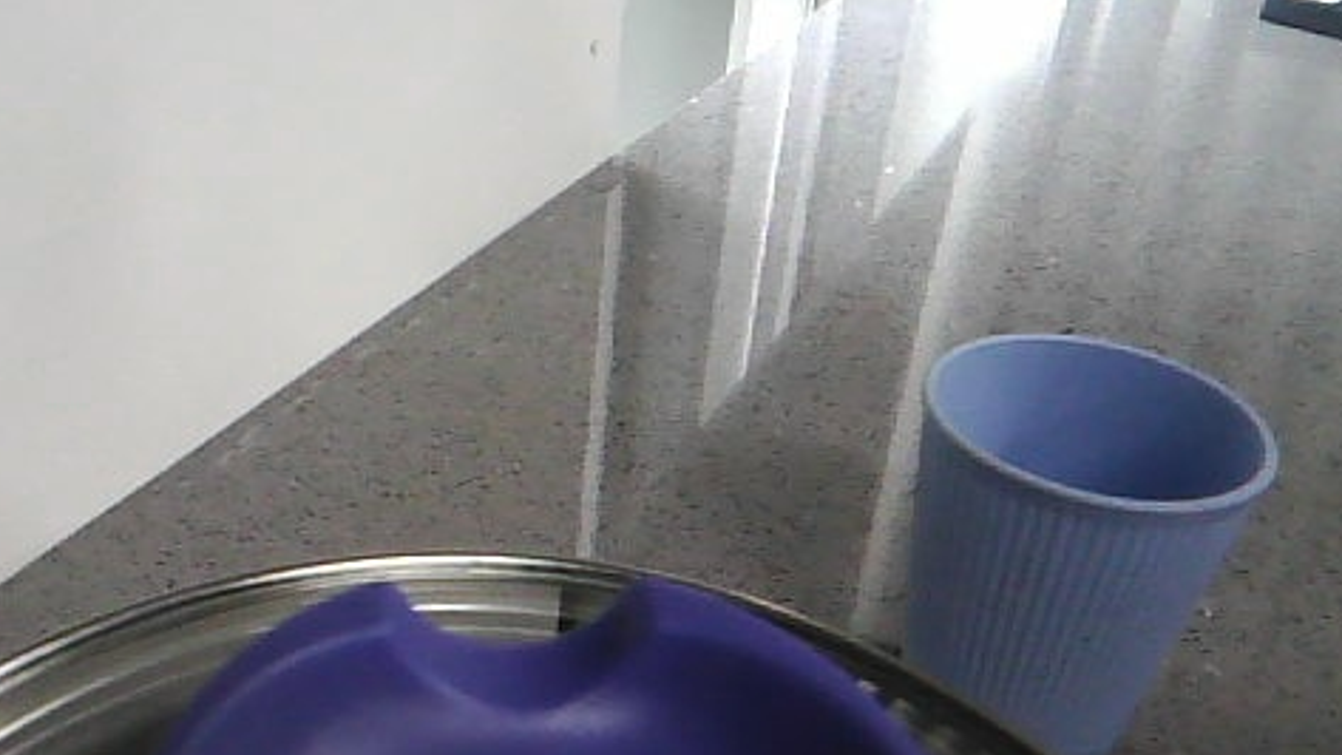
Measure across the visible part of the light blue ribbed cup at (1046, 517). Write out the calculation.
Actual span ≈ 7.4 cm
Opposite edges: (923, 445), (1193, 603)
Span in the image = √((1193 - 923)² + (603 - 445)²) = 313 px
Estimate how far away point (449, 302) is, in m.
0.601
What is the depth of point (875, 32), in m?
0.989
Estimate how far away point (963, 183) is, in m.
0.756
